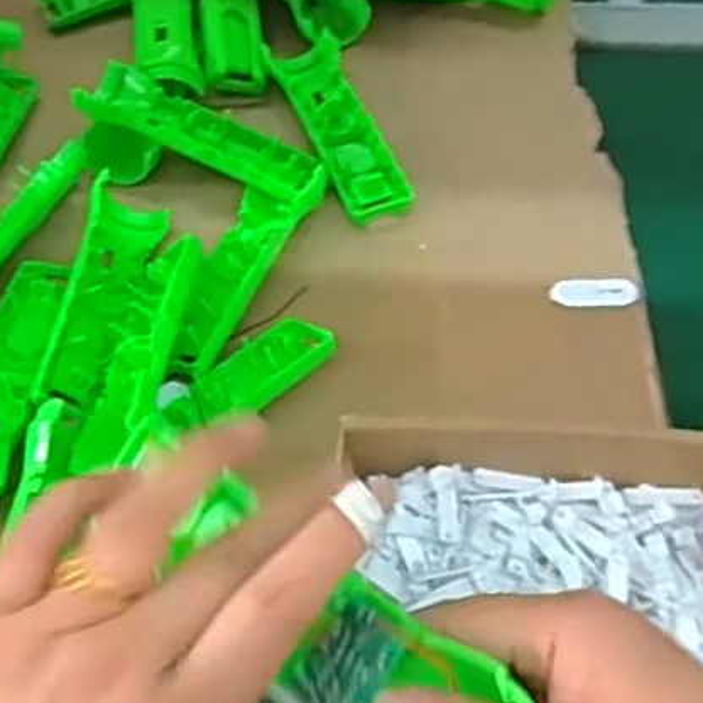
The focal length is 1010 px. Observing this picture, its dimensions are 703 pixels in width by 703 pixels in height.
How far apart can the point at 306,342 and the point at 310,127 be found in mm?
185

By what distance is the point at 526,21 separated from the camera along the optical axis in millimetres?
763

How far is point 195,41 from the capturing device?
70.7 centimetres

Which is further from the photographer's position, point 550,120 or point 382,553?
point 550,120

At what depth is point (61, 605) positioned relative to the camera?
27.1 cm

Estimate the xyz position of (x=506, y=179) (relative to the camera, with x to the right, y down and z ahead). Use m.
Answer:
(0.104, -0.116, 0.678)

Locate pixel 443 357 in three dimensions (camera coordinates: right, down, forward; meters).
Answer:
(0.054, 0.003, 0.597)

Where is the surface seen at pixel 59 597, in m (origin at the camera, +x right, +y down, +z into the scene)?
(-0.078, 0.066, 0.272)

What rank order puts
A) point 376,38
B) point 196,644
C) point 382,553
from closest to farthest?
point 196,644 < point 382,553 < point 376,38

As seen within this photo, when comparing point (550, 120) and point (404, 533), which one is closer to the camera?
point (404, 533)

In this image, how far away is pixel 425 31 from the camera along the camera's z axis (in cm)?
78.3

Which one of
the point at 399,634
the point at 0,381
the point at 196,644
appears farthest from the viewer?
the point at 0,381

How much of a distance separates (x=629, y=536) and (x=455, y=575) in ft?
0.28

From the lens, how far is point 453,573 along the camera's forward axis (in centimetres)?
47.6

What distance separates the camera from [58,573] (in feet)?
0.91

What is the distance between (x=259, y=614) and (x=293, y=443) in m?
0.28

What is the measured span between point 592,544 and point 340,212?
278mm

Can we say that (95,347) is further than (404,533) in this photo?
Yes

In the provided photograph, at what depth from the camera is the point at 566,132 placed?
706mm

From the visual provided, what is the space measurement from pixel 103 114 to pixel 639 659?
1.607ft

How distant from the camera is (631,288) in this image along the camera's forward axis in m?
0.61

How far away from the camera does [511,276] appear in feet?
2.04

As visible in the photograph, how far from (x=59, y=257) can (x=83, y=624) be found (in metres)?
0.40
